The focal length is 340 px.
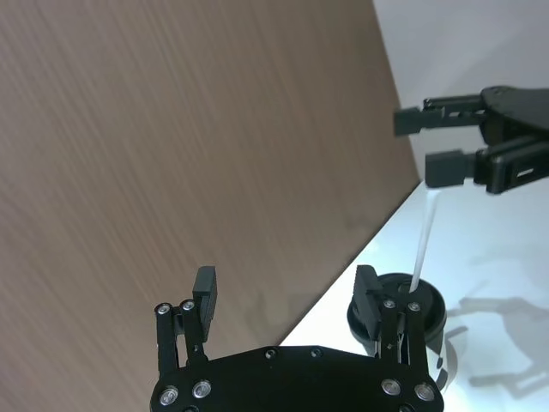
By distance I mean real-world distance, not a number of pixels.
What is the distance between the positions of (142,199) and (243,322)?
20.3cm

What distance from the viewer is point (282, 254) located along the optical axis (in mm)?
484

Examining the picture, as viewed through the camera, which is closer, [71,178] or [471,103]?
[471,103]

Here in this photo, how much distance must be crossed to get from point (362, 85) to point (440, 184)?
50.3 centimetres

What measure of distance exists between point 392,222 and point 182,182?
1.454ft

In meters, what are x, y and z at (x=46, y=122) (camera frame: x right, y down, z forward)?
(-0.197, -0.074, 0.291)

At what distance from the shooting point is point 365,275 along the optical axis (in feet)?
0.557

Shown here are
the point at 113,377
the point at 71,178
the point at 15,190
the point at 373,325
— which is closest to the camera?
the point at 373,325

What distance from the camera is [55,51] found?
0.969ft

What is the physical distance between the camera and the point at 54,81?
295mm

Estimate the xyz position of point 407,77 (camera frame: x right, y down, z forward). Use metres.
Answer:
(0.274, -0.265, 0.684)

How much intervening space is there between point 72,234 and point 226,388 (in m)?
0.258

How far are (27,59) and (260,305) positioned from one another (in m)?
0.364

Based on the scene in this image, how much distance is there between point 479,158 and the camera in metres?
0.170

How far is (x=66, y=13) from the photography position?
30.1cm

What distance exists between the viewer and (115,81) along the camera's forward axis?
0.330 m

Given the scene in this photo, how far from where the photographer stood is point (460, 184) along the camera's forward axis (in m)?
0.179

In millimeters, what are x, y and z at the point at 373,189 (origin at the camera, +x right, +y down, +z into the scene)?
(193, -35, 652)

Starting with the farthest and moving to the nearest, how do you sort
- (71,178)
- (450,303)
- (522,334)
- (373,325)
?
(450,303) > (522,334) > (71,178) > (373,325)

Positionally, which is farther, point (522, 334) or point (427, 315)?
point (522, 334)

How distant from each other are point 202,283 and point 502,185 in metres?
0.156

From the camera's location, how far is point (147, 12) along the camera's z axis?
1.154ft

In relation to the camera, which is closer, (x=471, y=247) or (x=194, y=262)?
(x=194, y=262)
